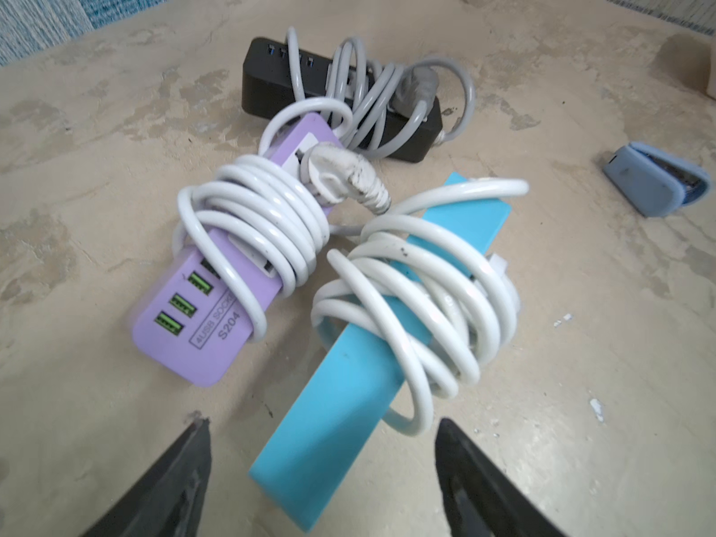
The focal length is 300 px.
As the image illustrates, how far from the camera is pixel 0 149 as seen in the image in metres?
0.224

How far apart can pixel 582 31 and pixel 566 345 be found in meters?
0.393

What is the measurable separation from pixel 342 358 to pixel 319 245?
0.195 feet

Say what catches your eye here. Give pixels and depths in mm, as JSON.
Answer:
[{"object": "blue power strip", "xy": [341, 372], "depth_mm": 121}]

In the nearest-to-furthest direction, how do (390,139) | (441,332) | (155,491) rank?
1. (155,491)
2. (441,332)
3. (390,139)

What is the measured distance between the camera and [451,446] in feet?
0.309

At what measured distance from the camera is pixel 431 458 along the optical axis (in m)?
0.166

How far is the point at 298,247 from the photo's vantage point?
14.6 centimetres

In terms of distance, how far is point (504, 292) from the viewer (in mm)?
120

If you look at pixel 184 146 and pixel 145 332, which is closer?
pixel 145 332

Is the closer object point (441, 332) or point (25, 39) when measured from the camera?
point (441, 332)

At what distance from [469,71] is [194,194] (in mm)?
321

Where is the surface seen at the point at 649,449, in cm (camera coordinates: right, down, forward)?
(15.4, 9.0, 18.3)

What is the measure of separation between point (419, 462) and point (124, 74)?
1.352 feet

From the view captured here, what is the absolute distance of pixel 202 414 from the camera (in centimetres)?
16.0

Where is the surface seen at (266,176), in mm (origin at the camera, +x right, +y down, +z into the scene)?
(-46, -43, 143)

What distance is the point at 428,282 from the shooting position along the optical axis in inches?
4.66

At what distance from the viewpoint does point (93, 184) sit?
21.8 centimetres
